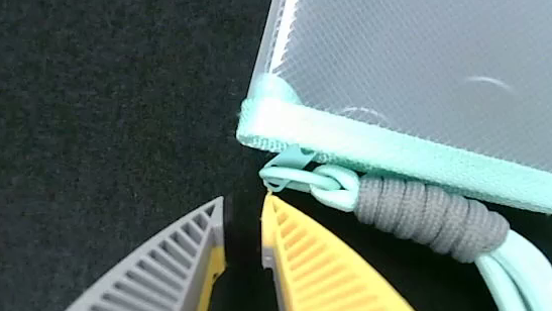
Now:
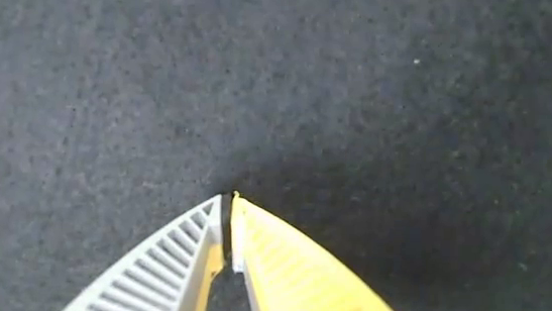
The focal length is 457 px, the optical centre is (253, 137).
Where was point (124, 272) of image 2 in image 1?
on the gripper
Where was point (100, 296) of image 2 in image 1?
on the gripper
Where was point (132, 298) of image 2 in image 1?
on the gripper
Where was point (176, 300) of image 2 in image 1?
on the gripper
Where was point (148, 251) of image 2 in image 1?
on the gripper
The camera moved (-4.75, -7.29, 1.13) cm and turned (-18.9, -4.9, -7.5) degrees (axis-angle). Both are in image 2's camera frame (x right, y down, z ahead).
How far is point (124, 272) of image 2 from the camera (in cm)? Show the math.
Match in image 1: it moves with the camera, so can't triangulate
Depth ~ 9.9 cm
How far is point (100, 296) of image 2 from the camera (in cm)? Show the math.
Match in image 1: it moves with the camera, so can't triangulate
Depth ~ 9.2 cm
